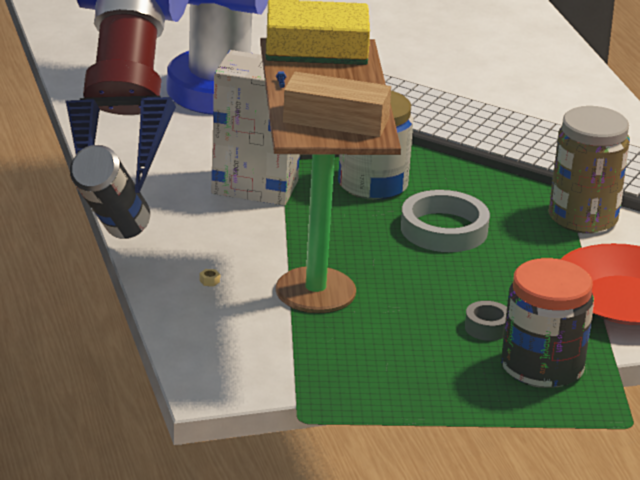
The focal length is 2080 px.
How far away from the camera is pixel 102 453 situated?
130.82 inches

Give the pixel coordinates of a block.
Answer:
[337, 104]

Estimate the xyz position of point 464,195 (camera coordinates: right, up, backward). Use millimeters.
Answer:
(165, 51, -2370)

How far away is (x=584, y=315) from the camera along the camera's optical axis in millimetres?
2050

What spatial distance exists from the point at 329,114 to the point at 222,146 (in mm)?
363

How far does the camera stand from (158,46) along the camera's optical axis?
2726mm

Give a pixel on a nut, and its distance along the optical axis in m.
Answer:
(209, 277), 2.216 m

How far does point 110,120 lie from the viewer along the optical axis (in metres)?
2.538

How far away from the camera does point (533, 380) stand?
207.6 cm

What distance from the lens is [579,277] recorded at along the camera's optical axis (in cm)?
206.5

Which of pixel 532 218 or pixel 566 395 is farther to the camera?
pixel 532 218

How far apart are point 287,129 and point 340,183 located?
0.400 m

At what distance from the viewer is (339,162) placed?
94.93 inches

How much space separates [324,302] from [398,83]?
0.522 meters

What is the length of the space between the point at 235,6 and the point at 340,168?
10.15 inches

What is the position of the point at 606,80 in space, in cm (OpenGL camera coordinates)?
(37.3, 20.8, -270.6)

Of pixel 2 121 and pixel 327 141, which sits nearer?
pixel 327 141

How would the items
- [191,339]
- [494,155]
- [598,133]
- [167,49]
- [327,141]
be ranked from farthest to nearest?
1. [167,49]
2. [494,155]
3. [598,133]
4. [191,339]
5. [327,141]

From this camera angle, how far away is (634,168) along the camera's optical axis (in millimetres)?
2464
